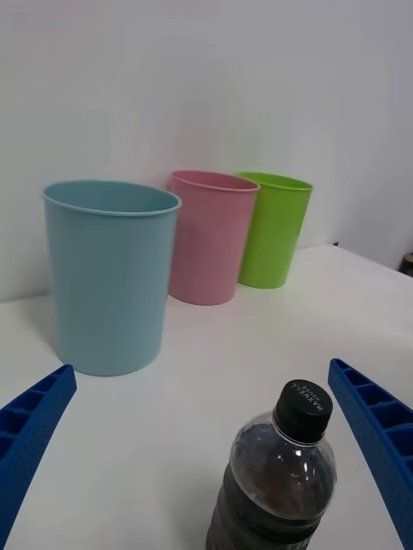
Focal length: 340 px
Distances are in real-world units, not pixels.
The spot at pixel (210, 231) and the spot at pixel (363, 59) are 66 centimeters apart.
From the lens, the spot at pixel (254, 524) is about 21 centimeters away.
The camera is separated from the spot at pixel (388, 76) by 92 centimeters.
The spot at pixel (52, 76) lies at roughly 47 centimeters from the camera.
